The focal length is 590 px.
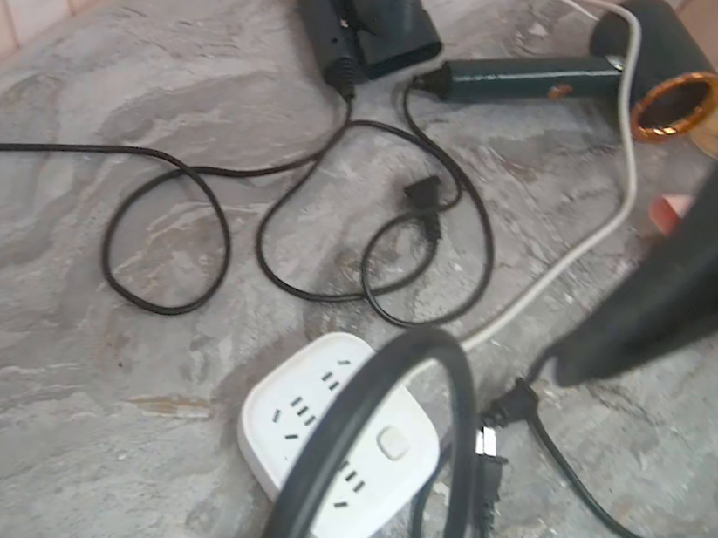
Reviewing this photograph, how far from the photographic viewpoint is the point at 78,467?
1.028 ft

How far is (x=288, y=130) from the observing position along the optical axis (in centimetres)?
47.4

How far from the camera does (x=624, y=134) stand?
0.550 meters

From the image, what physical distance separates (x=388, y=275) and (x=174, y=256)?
0.505 feet

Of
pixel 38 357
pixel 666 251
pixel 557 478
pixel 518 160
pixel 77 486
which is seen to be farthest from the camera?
pixel 518 160

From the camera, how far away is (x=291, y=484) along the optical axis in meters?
0.082

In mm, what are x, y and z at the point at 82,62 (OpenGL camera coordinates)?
(-230, 160, -447)

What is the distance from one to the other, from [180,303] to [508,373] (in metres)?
0.226

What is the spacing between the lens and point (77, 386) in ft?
1.091

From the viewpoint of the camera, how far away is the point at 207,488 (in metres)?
0.330

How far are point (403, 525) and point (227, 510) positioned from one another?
0.102m

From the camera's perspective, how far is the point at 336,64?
0.490 meters

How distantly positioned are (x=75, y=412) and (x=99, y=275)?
0.086m

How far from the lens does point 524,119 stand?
0.555 m

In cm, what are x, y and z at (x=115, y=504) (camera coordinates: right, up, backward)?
(-13.5, -12.1, -31.1)

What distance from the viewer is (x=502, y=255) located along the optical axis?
472mm

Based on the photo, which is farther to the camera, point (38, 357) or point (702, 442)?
point (702, 442)

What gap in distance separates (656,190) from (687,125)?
0.073 meters

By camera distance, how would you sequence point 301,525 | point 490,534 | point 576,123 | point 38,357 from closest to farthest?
point 301,525 → point 38,357 → point 490,534 → point 576,123

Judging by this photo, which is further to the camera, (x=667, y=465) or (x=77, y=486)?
(x=667, y=465)

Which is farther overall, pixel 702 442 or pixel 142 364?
pixel 702 442

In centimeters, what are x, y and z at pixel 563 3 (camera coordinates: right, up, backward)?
(21.2, 26.9, -66.5)

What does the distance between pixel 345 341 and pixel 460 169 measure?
198 millimetres
